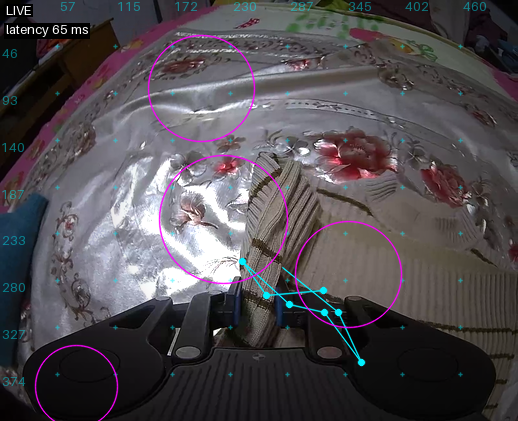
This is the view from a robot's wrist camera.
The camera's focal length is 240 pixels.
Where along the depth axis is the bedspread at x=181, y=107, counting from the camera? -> 33.4 centimeters
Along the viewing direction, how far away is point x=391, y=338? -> 5.9 centimeters
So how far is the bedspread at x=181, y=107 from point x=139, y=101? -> 8.5 centimeters
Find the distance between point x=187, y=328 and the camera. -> 6.7 centimeters
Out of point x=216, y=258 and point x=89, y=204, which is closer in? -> point x=216, y=258
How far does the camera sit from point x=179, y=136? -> 30.4 centimeters
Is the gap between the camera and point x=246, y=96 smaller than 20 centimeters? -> no
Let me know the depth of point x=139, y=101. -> 33.6 centimeters
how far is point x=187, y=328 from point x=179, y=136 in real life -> 29.5 centimeters
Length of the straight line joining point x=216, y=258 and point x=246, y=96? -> 25.6 centimeters
